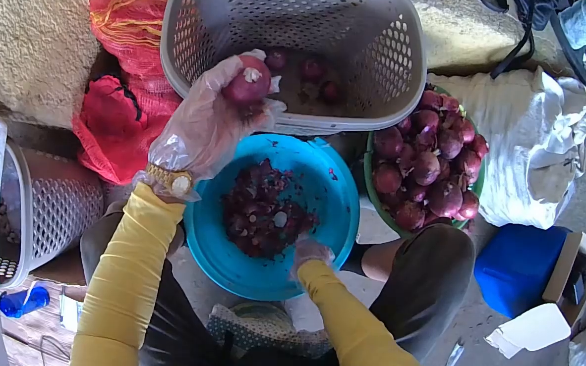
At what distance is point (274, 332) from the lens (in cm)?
48.2

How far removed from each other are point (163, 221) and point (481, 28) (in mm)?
816

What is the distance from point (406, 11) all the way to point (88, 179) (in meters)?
0.843

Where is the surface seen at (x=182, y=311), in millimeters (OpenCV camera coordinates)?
(-137, 175, 364)

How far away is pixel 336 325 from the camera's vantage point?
406 millimetres

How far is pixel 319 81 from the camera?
33.27 inches

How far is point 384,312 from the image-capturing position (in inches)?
16.89

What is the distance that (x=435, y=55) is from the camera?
30.98 inches

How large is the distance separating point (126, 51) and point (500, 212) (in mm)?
1031

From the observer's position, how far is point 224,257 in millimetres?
717

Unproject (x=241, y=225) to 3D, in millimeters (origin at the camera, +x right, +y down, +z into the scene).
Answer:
(-133, 111, 789)

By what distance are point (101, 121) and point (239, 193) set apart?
42.0 cm

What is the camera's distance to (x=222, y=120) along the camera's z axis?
0.328m

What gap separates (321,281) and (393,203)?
0.727ft

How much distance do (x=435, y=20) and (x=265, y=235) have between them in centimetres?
70.2

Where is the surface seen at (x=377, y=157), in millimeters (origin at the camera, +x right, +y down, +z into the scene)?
(165, -46, 582)

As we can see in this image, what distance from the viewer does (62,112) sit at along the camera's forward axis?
0.549 metres

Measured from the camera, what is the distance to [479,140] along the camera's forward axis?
58.8 centimetres
